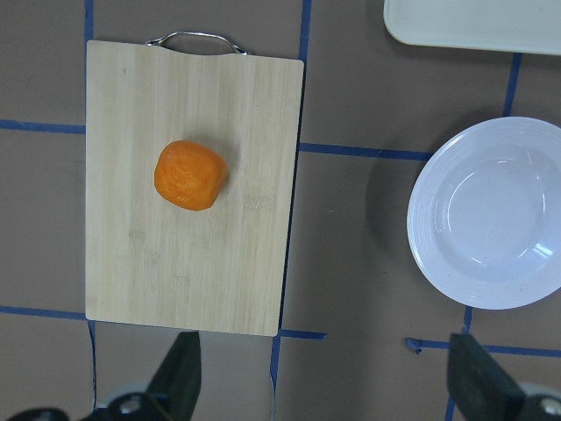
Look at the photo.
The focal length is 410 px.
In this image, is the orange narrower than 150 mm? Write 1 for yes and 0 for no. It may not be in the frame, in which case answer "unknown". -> 1
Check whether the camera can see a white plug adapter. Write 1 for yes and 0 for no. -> 0
